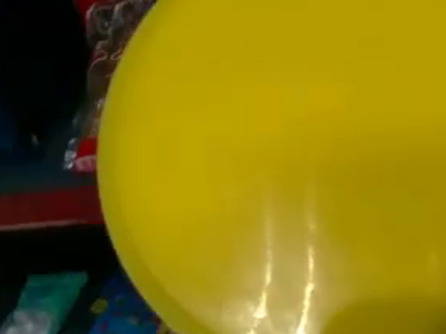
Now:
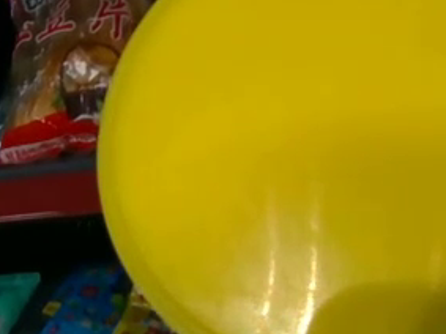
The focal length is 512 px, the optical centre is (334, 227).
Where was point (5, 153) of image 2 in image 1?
[81, 161]
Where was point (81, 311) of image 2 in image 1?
[127, 309]
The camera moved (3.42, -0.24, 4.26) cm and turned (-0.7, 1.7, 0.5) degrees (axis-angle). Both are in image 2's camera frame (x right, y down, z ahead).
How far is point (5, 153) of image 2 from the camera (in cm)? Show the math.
Same point in image 1: (81, 161)
Lens distortion: too large to triangulate
Estimated depth ≈ 50.5 cm
